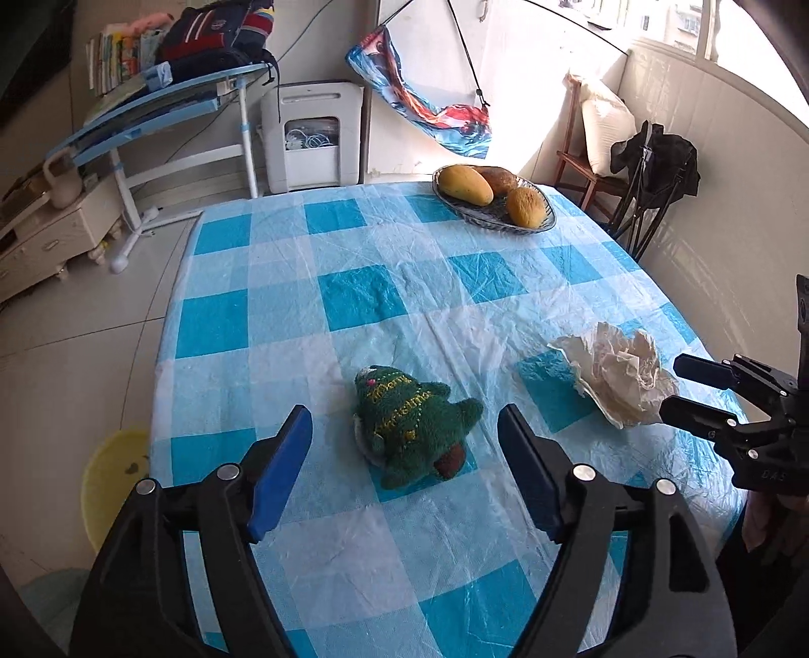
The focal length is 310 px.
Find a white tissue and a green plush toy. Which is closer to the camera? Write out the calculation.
White tissue: at (619, 371), depth ~ 15.7 cm
Green plush toy: at (411, 433), depth ~ 13.4 cm
Comparison: 13.4 < 15.7
Answer: green plush toy
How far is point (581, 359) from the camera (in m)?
0.175
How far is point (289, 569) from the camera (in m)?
0.106
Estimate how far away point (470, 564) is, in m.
0.117
